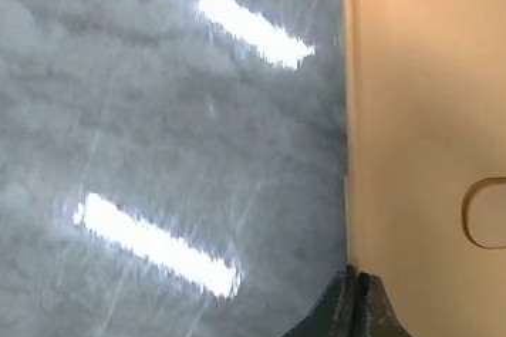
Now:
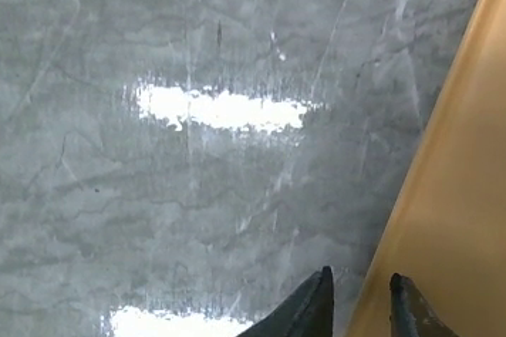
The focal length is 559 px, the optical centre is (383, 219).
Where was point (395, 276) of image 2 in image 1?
moved
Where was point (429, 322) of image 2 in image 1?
on the gripper
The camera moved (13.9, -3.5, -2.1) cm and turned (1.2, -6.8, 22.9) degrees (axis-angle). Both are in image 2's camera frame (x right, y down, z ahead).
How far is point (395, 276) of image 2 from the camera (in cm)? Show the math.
Same point in image 1: it moved, so can't triangulate
Depth ≈ 15.0 cm
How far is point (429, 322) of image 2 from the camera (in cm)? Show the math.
Same point in image 1: it moves with the camera, so can't triangulate
Depth ≈ 10.7 cm
